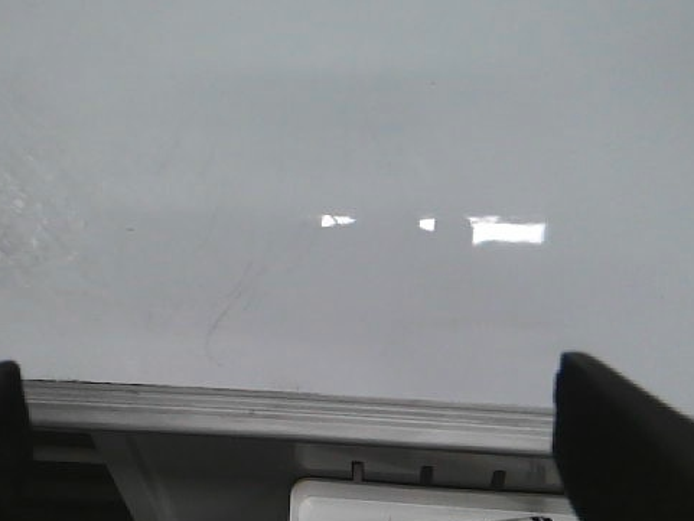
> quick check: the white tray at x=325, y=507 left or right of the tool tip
To reach the white tray at x=325, y=507, the hand has to go right.
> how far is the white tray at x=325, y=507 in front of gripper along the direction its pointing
The approach-axis offset between the TCP and the white tray at x=325, y=507 is 23.0 cm.
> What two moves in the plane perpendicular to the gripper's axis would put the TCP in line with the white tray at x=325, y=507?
To line the gripper up with the white tray at x=325, y=507 in its own frame, it should move 2.2 cm right and 23.6 cm down.
